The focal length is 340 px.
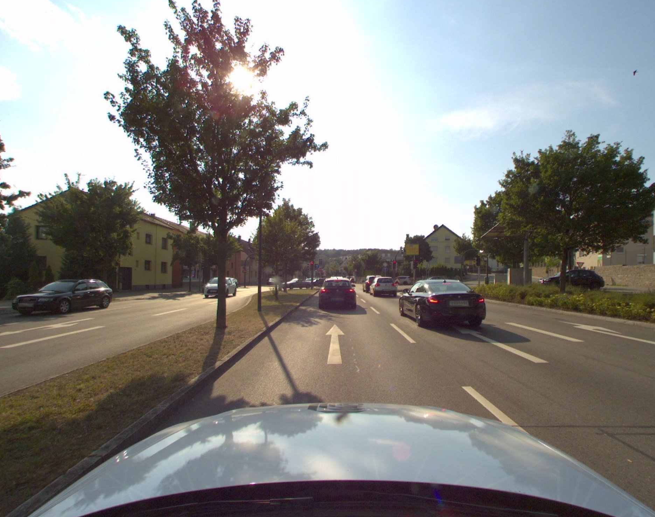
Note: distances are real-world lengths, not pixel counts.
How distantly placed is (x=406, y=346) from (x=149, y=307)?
1543 cm

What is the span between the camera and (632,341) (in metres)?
7.39

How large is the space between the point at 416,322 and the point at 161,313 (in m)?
10.4

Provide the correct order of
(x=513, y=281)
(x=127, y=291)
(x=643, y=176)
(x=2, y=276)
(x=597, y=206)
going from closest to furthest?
(x=597, y=206), (x=643, y=176), (x=513, y=281), (x=2, y=276), (x=127, y=291)

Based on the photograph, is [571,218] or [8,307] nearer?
[571,218]

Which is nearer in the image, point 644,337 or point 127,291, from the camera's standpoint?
point 644,337

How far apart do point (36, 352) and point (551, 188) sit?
1778 centimetres

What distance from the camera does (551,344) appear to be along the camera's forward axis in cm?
706

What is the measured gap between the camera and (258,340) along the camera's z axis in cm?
787

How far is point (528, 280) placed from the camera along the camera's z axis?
21.2 m

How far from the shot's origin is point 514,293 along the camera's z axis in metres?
18.4

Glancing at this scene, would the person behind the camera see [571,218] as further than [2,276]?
No

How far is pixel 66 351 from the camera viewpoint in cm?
689

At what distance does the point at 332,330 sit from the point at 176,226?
45.7 m

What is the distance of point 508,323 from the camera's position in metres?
10.4

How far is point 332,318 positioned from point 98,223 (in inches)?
762

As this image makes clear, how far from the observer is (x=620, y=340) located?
7470 mm

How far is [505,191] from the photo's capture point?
56.4 feet

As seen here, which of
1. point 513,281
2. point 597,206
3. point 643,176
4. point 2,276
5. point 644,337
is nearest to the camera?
point 644,337

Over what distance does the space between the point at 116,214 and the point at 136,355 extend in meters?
19.5

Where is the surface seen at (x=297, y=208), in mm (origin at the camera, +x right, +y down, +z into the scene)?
(-2582, -4098, 29134)

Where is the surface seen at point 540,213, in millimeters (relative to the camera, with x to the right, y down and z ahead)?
(10120, -2067, 16169)

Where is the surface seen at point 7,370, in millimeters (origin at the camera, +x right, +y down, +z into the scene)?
(-5254, 1826, 5563)
